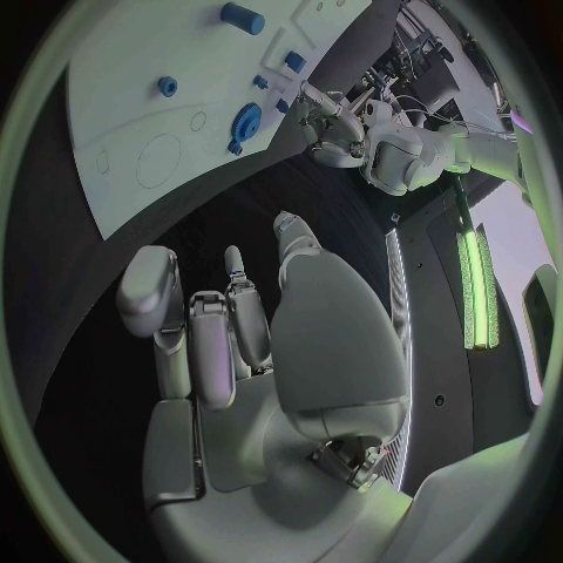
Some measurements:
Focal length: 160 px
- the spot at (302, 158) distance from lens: 141.5cm.
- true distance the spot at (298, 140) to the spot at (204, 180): 45.2cm.
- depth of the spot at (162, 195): 17.7cm.
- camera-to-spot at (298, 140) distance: 52.5cm.
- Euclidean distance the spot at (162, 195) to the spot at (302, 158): 158.9cm.
